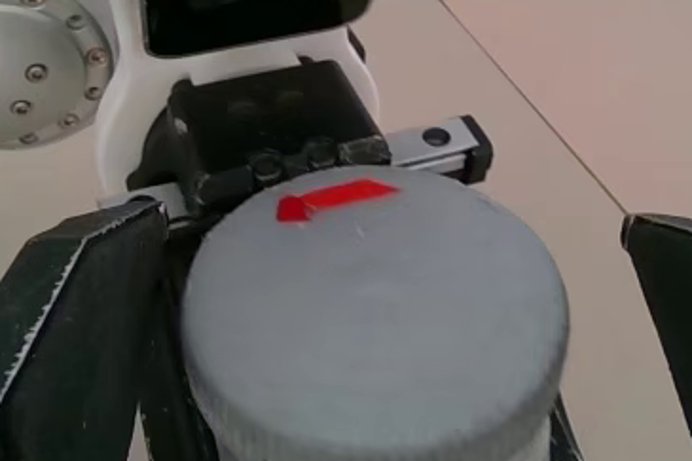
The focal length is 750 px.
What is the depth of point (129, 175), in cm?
15.8
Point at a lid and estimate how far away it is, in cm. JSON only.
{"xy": [380, 319], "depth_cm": 8.4}
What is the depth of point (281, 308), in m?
0.086
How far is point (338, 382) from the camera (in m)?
0.078
